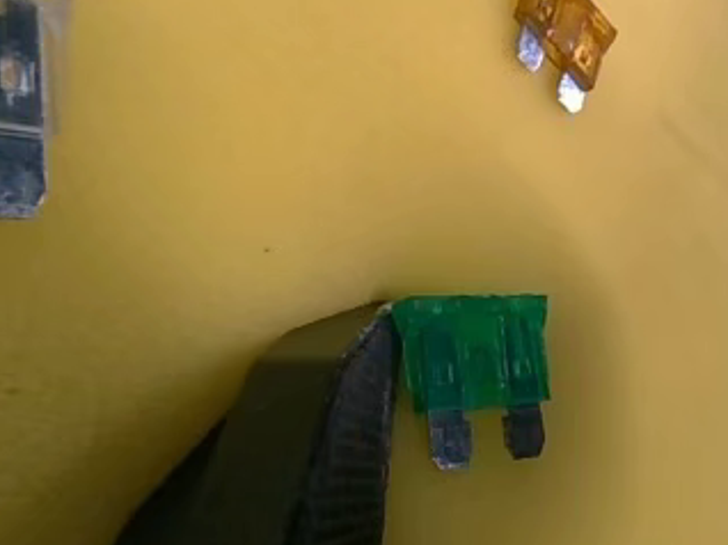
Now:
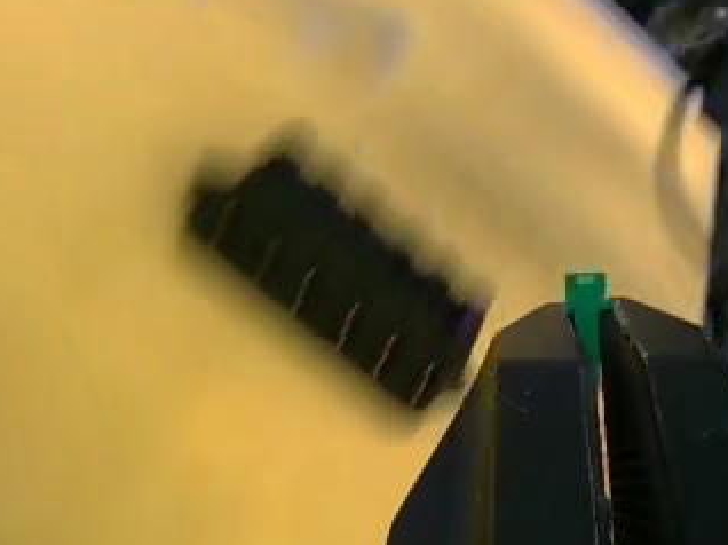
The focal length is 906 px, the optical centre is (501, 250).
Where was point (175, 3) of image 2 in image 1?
out of view
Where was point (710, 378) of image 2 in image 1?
on the gripper
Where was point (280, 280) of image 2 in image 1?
out of view
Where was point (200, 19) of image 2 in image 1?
out of view
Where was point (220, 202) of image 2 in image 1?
out of view
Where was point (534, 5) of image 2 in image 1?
out of view
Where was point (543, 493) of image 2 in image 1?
on the gripper
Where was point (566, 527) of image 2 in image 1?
on the gripper
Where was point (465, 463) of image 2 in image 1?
on the gripper
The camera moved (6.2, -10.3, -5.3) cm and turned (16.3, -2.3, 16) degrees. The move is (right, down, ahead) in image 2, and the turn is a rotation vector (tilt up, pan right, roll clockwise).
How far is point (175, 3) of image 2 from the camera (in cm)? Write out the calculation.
Same point in image 1: out of view, so can't triangulate
Estimated depth ≈ 34.0 cm
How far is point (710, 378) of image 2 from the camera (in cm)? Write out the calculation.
Same point in image 1: it moves with the camera, so can't triangulate
Estimated depth ≈ 7.4 cm
